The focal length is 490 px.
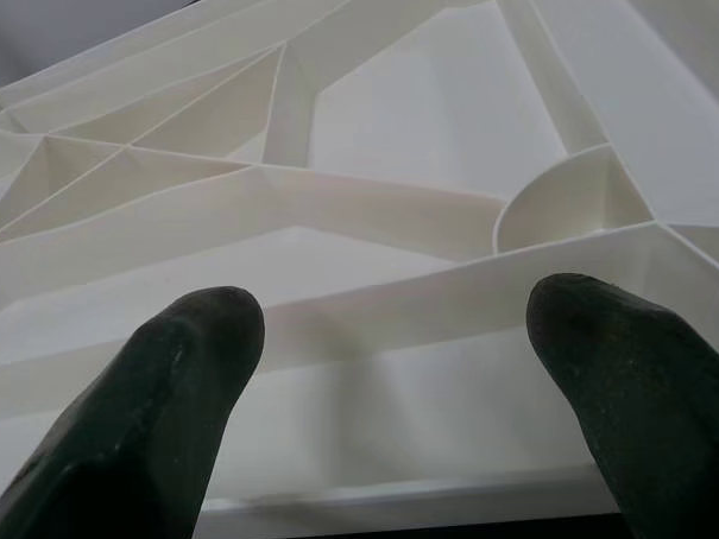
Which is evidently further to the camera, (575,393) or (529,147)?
(529,147)

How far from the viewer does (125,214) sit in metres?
0.191

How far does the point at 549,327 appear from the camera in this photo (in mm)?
92

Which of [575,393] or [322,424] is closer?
[575,393]

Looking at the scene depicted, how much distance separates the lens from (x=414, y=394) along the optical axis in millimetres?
130

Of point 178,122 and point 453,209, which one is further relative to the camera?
point 178,122

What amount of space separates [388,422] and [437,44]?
189 mm

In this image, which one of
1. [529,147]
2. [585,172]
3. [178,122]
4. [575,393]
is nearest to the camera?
[575,393]

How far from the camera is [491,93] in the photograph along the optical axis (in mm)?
195

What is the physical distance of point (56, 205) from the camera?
0.683 ft

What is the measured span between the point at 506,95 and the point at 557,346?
132 millimetres

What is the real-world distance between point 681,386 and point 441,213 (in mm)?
91

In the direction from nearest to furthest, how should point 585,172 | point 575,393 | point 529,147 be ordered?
1. point 575,393
2. point 585,172
3. point 529,147

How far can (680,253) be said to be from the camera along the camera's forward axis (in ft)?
0.324

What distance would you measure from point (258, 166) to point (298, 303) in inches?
2.48

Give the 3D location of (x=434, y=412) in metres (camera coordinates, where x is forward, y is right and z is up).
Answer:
(0.124, 0.019, -0.037)

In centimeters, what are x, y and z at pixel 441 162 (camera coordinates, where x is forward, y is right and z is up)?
(17.8, 3.0, 3.9)

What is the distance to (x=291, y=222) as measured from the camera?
18.3 centimetres

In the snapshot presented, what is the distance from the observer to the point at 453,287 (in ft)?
0.389

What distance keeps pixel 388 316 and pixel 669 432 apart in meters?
0.076

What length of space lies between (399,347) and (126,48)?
0.298 meters

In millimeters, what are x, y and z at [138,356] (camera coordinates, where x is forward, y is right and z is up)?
(65, -30, -12)

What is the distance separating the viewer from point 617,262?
10.2 cm
